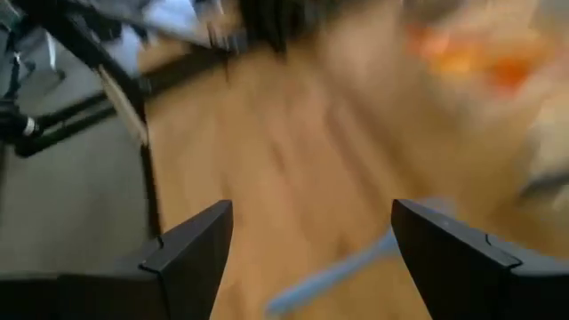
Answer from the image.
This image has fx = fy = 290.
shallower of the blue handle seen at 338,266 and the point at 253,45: The blue handle seen at 338,266
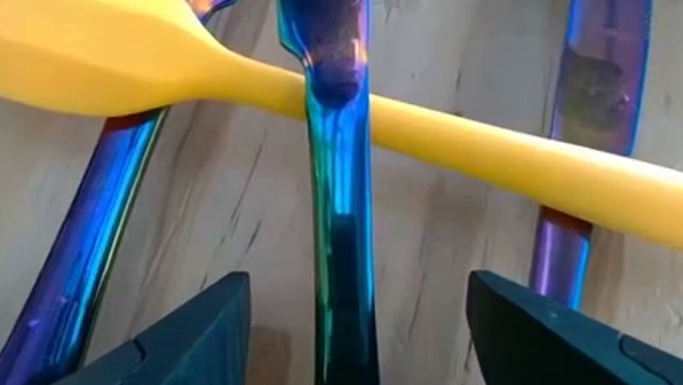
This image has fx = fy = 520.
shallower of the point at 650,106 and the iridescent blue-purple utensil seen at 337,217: The iridescent blue-purple utensil seen at 337,217
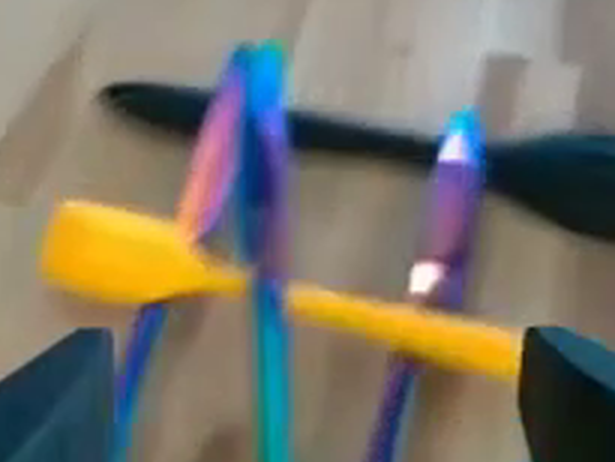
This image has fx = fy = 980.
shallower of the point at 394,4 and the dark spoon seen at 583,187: The dark spoon seen at 583,187
